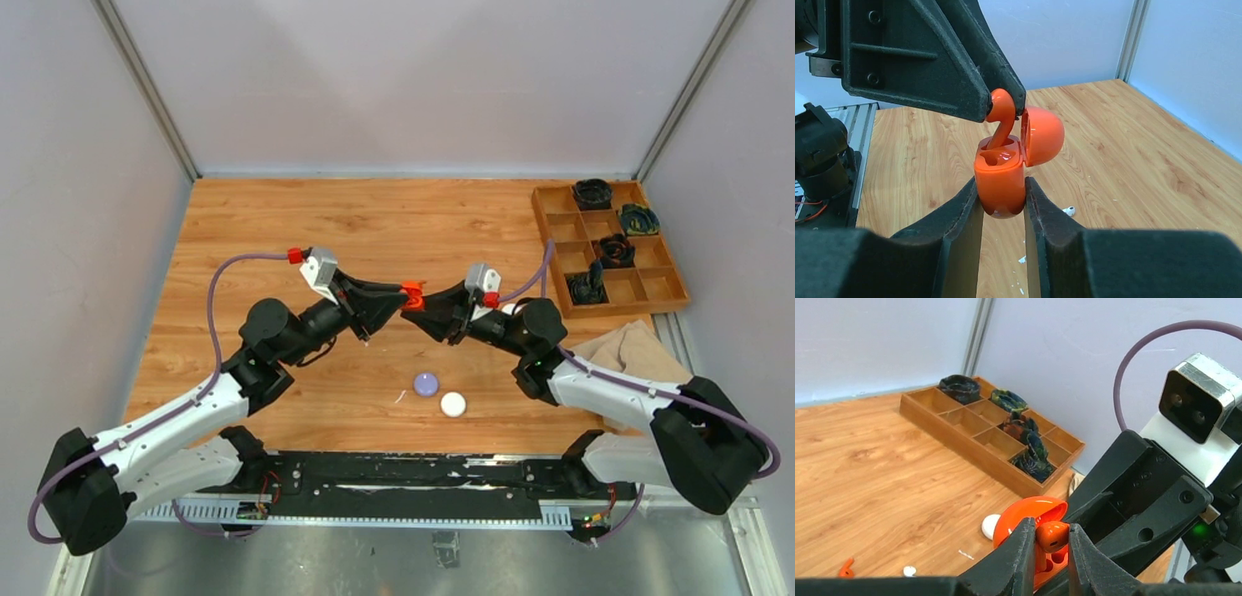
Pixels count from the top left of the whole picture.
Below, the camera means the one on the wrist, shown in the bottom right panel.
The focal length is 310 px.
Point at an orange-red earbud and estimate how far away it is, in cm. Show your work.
Pixel: (1054, 533)
Endpoints: (1052, 521), (1052, 552)
Apparent size = 552 - 521 = 31 px
Actual size: about 1.5 cm
Distance from the camera = focal length * actual size / apparent size = 310 * 1.5 / 31 = 15.0 cm
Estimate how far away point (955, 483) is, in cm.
56.5
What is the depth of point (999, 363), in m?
0.851
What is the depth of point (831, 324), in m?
0.538
